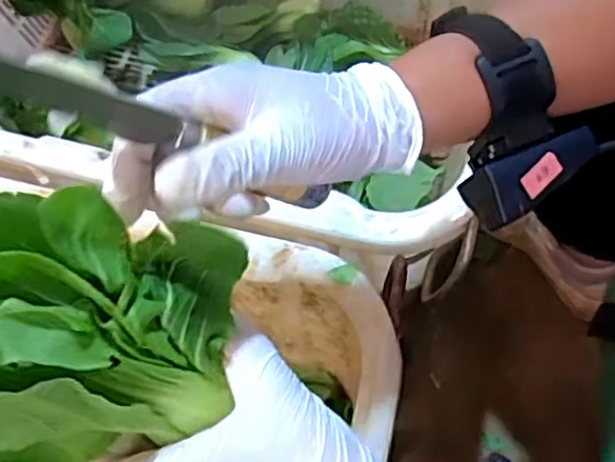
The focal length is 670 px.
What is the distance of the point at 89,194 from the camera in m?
0.26

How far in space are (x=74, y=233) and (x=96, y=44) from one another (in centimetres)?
67.1

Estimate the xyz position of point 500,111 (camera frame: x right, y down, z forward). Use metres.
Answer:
(0.092, -0.057, 0.309)

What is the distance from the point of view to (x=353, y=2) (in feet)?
2.86

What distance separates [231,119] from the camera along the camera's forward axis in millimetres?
282

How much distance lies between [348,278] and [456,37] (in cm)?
17.4

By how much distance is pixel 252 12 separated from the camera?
0.85m

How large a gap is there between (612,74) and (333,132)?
165 mm

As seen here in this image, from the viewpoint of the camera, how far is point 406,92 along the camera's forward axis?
0.29 m

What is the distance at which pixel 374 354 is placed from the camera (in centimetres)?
41.0

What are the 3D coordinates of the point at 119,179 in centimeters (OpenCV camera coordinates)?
(-7.9, -2.3, 28.8)

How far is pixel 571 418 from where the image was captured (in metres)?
0.74

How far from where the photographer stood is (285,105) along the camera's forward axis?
277 mm

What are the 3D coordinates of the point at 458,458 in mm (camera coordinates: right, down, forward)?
(157, 226, 731)

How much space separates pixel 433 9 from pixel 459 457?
0.52 m

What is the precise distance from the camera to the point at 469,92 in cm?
29.6
